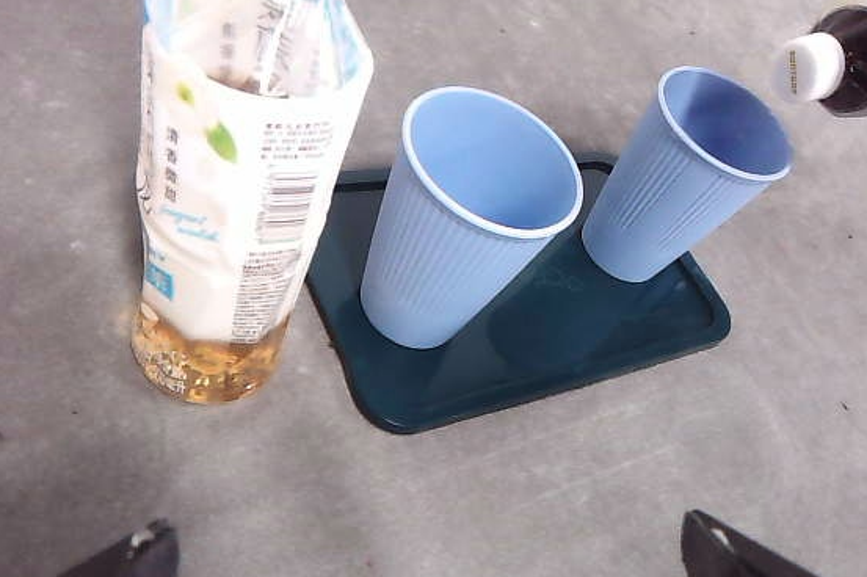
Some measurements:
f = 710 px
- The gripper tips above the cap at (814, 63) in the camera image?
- No.
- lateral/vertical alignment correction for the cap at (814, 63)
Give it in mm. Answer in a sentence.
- To center the cap at (814, 63) on the tool axis, the gripper moves 209 mm to the right and 89 mm up.
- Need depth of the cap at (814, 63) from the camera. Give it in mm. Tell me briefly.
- The depth of the cap at (814, 63) is 393 mm.
